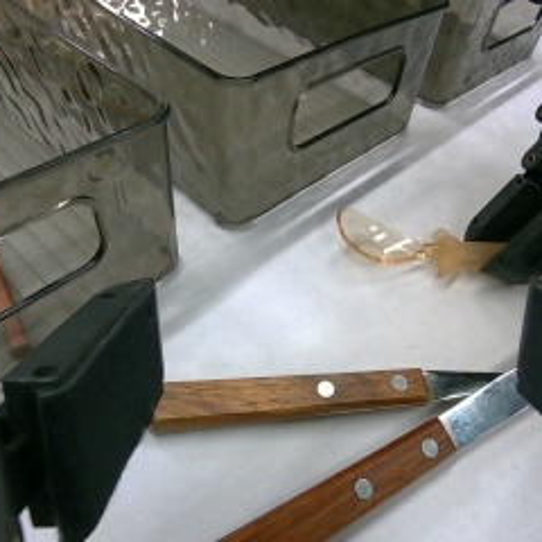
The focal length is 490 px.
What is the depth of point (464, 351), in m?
0.203
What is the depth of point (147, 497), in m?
0.153
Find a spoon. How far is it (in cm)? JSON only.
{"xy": [382, 240], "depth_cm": 24.2}
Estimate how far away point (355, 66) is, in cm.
22.5
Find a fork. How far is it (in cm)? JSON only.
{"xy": [355, 484], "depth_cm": 15.1}
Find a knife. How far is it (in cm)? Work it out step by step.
Location: (287, 398)
Edges: (321, 377), (325, 415)
Size in the image = √((325 - 321)² + (415 - 377)²) = 38 px
Physical size ≈ 1.3 cm
Distance from the camera = focal length · physical size / size in the image = 490 · 1.3 / 38 = 16.8 cm
